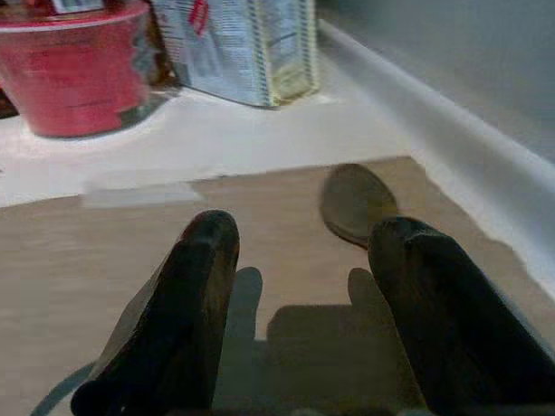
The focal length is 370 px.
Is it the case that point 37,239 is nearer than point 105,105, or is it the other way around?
point 37,239

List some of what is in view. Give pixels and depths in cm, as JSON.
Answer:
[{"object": "dull metal spoon", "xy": [352, 203], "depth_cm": 20.0}]

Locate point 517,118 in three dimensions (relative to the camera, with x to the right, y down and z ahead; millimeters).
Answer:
(125, -47, 187)

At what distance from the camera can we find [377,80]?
0.321 m

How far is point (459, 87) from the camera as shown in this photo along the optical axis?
22.6 cm

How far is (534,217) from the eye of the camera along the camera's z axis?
17.2 centimetres

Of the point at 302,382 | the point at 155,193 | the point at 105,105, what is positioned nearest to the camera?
the point at 302,382

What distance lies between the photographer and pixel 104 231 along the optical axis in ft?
0.639

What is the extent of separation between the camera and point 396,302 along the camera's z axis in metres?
0.090

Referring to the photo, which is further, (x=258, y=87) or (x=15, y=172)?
(x=258, y=87)

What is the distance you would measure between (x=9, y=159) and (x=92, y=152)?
0.192 feet

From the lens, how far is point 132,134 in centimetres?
29.4

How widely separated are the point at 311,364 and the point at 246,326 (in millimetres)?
30

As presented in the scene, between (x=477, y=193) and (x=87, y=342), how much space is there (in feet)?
0.669

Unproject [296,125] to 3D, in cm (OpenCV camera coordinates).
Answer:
(1.5, -6.8, 29.8)

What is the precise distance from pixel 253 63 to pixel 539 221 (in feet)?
0.756

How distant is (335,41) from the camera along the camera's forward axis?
0.403 meters

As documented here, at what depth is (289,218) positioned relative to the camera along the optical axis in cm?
19.8
